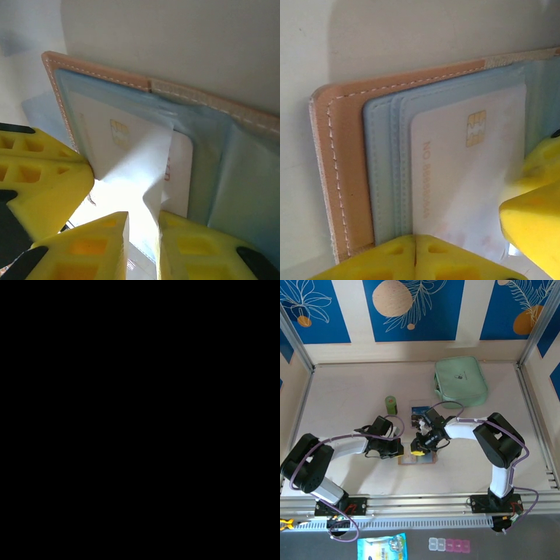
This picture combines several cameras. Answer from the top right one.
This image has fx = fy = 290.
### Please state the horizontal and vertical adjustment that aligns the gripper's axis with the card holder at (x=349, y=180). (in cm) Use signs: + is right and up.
(-1.9, 2.8)

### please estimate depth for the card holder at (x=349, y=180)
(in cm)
7.9

